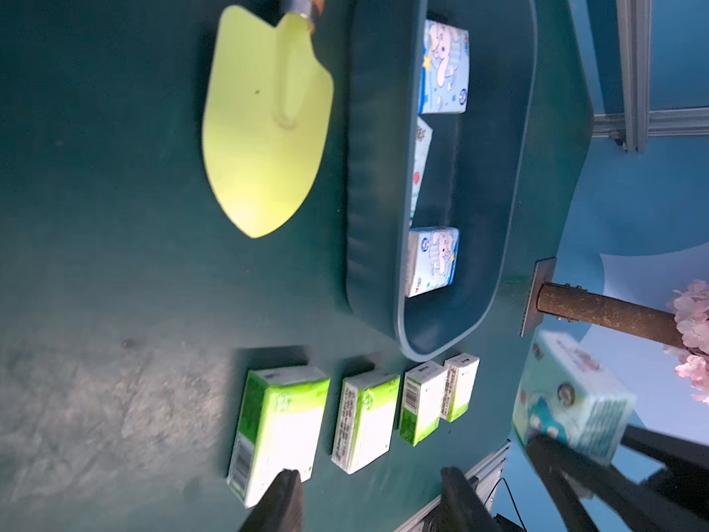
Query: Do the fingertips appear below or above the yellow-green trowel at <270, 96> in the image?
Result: below
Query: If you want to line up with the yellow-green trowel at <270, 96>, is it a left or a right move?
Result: left
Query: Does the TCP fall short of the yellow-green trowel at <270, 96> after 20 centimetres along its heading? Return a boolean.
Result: false
